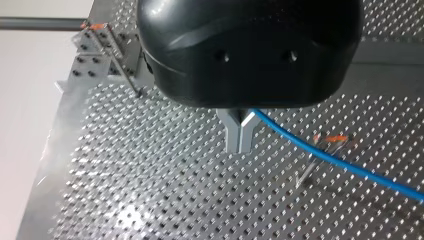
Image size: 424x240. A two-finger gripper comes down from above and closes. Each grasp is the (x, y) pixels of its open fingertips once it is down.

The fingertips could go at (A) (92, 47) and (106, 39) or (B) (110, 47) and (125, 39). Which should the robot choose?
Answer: A

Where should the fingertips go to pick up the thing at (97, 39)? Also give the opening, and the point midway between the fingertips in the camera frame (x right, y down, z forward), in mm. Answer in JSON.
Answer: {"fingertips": [[91, 50], [110, 39]], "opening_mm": 30, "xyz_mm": [-159, -115, 427]}

